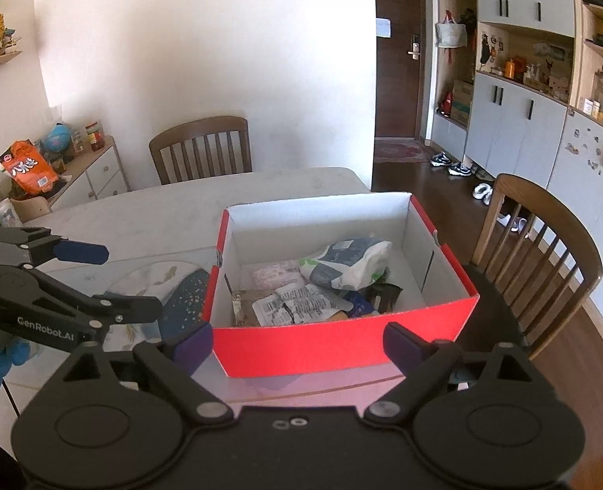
1. Out of the pink pack at pixel <277, 275> and the box at pixel <339, 345>, which one is the farther away? Reply in plain English.
Comparing how far the pink pack at pixel <277, 275> and the box at pixel <339, 345> are from the camera, the farther is the pink pack.
2. How much farther from the camera is pixel <327, 94> than pixel <280, 307>, in cm? Reply in plain English.
The camera's distance to pixel <327, 94> is greater than its distance to pixel <280, 307> by 88.0 centimeters.
3. What's the camera depth reading for pixel <285, 5>, in cm? Reply in plain English.
Seen from the camera, pixel <285, 5> lies at a depth of 91.2 centimeters.
4. What distance separates pixel <225, 373> from the camera, in cm? Reply in plain English.
Looking through the camera, pixel <225, 373> is about 32.2 centimeters away.
5. Which is closest to the camera between pixel <355, 129> and pixel <75, 359>? Reply in plain English.
Weighing pixel <355, 129> against pixel <75, 359> for camera distance, the nearer is pixel <75, 359>.
